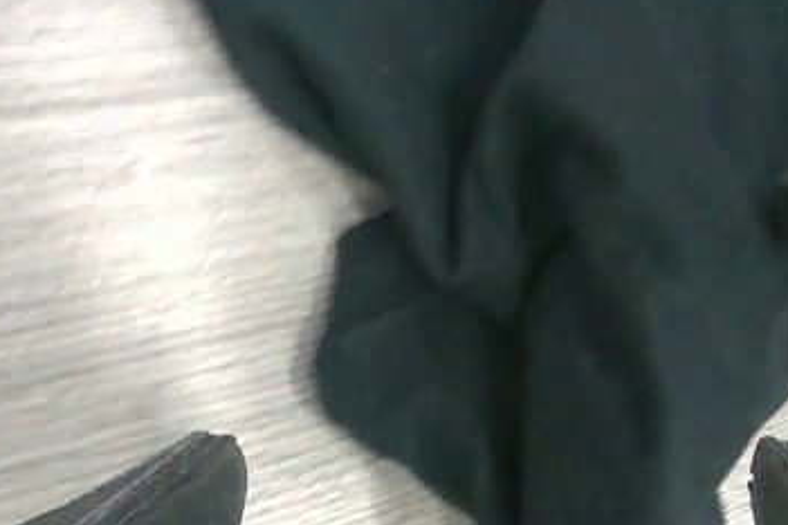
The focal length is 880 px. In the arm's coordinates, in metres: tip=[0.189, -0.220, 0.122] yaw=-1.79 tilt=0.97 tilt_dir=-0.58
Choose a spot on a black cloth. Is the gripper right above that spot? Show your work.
Black cloth: at (571, 23)
Where the gripper would land: (323, 420)
Error right in the picture ~ 0.042 m
Error up in the picture ~ 0.096 m
Picture right, in the arm's axes = (cos(yaw), sin(yaw)) = (cos(-1.79), sin(-1.79)) = (-0.217, -0.976)
Picture up, in the arm's axes = (-sin(yaw), cos(yaw)) = (0.976, -0.217)
Move = error right * picture right + error up * picture up = 0.042 * (-0.217, -0.976) + 0.096 * (0.976, -0.217) = (0.085, -0.062) m
New position = tip + move = (0.189, -0.220) + (0.085, -0.062) = (0.274, -0.282) m
Length of the move = sqrt(0.085**2 + (-0.062)**2) = 0.105 m
Lined up (within 0.02 m)? 0.105 >= 0.02, so no
